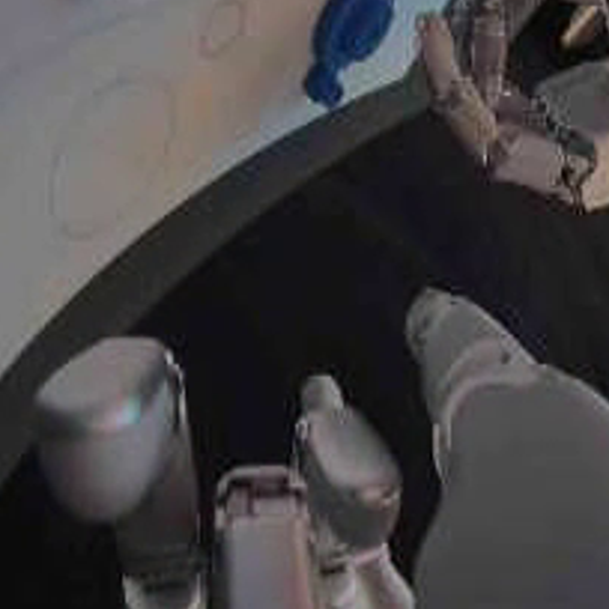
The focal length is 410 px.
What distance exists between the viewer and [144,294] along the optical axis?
28.8cm

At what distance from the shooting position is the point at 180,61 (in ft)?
0.561

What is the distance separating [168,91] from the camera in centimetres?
17.8

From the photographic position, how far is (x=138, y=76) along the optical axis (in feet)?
0.518

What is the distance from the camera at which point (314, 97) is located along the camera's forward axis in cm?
26.6

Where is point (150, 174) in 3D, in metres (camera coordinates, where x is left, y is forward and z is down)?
(0.078, 0.206, -0.054)

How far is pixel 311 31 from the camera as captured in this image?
0.226m

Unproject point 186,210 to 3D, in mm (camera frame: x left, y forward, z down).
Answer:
(86, 299, -56)

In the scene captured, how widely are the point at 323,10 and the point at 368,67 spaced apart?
115mm

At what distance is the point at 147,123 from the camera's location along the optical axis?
18.1 centimetres

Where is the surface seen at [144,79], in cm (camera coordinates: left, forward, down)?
(6.8, 16.2, -7.5)

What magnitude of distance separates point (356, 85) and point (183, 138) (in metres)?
0.176

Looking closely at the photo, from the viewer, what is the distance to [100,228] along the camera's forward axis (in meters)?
0.197

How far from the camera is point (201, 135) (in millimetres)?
220

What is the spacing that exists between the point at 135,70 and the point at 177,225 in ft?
0.474
